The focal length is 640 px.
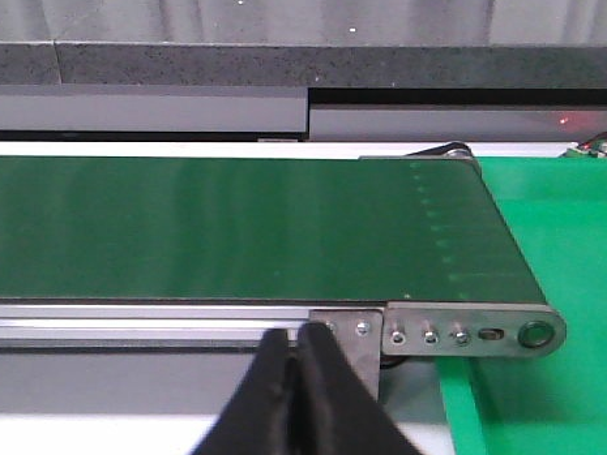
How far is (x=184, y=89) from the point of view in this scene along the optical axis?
0.586m

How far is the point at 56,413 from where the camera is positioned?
1.089ft

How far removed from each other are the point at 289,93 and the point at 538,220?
9.80 inches

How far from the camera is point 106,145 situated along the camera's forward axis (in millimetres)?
610

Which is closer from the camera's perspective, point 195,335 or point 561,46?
point 195,335

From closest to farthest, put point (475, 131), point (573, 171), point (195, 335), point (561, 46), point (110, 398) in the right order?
1. point (195, 335)
2. point (110, 398)
3. point (573, 171)
4. point (561, 46)
5. point (475, 131)

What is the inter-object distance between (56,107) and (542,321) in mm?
488

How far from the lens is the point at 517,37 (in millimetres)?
572

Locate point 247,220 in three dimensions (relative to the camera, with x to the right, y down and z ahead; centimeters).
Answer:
(-3.1, -0.4, 35.3)

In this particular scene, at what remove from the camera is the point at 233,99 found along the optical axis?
0.595 metres

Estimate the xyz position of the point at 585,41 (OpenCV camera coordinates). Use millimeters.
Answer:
(248, -164, 561)

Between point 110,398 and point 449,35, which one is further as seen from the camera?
point 449,35

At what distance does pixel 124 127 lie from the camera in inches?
24.12

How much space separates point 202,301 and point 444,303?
0.360ft

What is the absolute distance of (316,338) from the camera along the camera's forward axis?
0.357 feet

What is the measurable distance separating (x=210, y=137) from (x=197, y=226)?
28.5 centimetres

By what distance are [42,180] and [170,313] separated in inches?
6.15

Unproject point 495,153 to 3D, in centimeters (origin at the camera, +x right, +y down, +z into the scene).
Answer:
(17.6, -6.9, 58.7)

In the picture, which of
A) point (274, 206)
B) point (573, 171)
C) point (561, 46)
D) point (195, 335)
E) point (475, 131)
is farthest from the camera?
point (475, 131)

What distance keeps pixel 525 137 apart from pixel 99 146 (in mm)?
406

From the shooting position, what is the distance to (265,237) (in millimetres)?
339

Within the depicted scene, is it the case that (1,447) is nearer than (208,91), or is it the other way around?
(1,447)

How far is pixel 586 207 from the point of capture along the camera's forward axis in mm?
495
